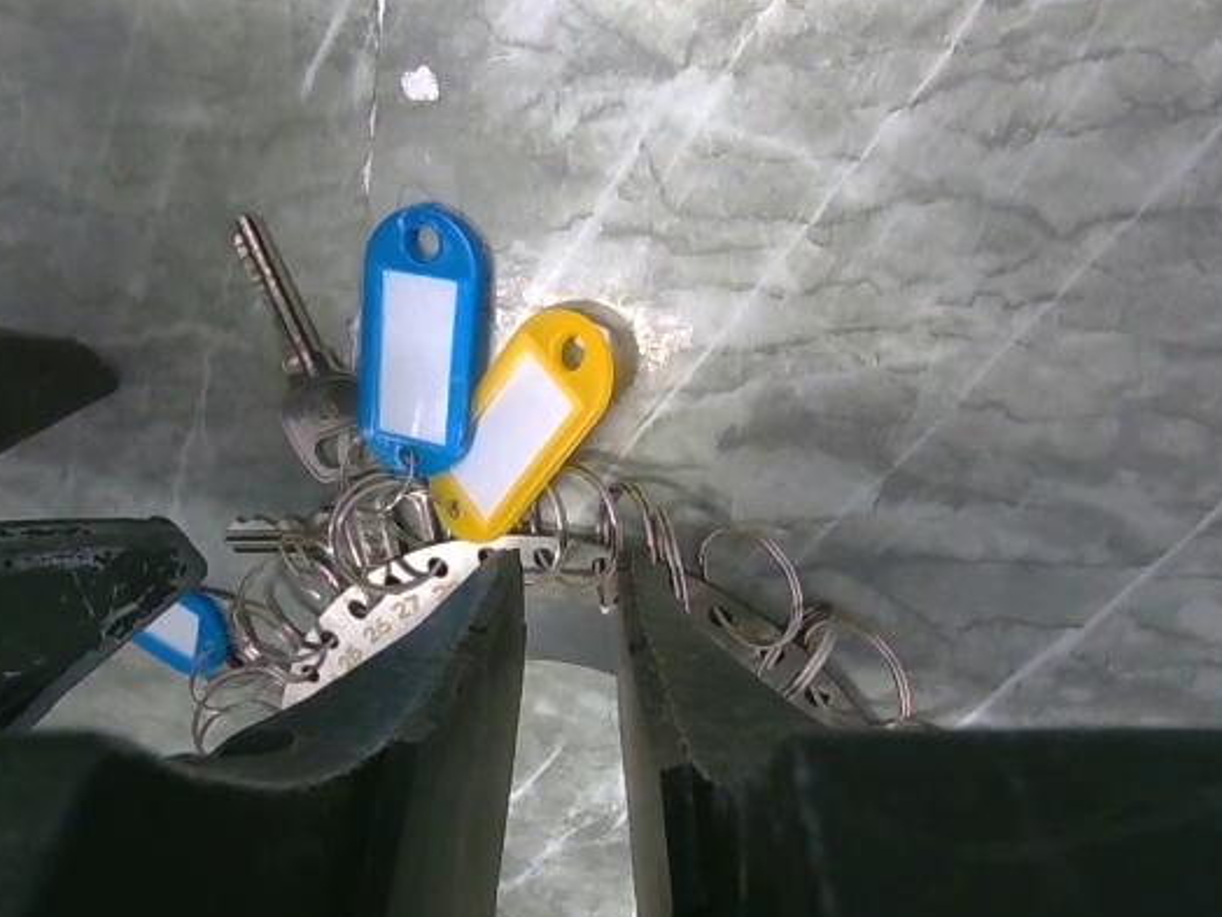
In this image, the depth of the blue tag seen at (427, 276) is roughly six inches.
At its longest, the blue tag seen at (427, 276) measures roughly two inches.
